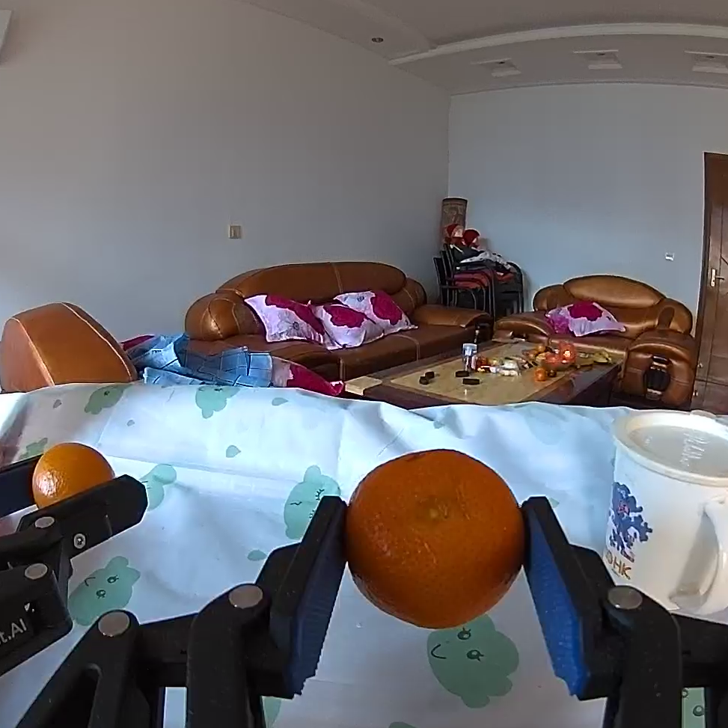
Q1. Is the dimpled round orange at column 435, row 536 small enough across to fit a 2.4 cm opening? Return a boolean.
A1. false

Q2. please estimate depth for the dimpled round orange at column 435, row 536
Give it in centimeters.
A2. 9.8 cm

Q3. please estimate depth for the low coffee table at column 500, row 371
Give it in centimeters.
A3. 193.1 cm

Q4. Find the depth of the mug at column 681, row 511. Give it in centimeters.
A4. 19.8 cm

